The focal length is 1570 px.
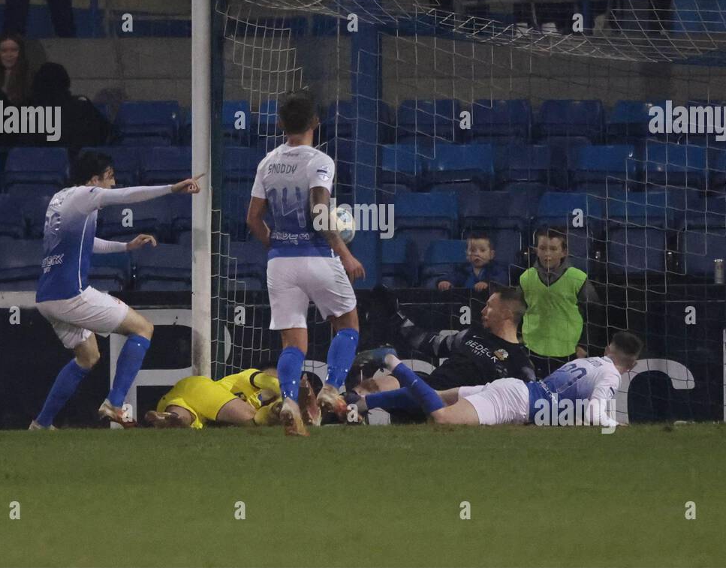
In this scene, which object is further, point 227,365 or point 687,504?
point 227,365

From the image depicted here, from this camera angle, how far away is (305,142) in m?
8.65

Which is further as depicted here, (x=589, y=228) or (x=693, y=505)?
(x=589, y=228)

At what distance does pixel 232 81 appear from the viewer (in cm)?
978

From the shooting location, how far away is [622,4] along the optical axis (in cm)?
1190

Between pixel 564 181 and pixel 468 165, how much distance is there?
30.6 inches

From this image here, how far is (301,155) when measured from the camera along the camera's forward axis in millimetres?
8603

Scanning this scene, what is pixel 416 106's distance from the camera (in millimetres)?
9974

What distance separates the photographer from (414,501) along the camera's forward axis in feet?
20.3

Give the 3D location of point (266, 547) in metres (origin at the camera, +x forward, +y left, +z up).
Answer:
(5.25, 0.32, -0.88)

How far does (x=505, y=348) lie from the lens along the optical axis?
9006 millimetres

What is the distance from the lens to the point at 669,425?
8801mm

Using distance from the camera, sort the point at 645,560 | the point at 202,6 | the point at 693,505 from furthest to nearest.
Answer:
the point at 202,6
the point at 693,505
the point at 645,560

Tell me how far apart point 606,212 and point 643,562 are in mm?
5123

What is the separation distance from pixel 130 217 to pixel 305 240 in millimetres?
2550

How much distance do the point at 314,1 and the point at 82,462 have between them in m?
3.42

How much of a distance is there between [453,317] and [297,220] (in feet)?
3.67

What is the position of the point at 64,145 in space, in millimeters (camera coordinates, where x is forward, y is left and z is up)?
(11992, 2278, 1061)

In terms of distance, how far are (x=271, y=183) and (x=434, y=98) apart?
6.67 ft

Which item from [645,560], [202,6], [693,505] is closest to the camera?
[645,560]

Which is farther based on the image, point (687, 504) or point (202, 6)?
point (202, 6)

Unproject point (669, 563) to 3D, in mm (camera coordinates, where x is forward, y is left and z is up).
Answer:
(4907, -951, -869)

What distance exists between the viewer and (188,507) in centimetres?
609
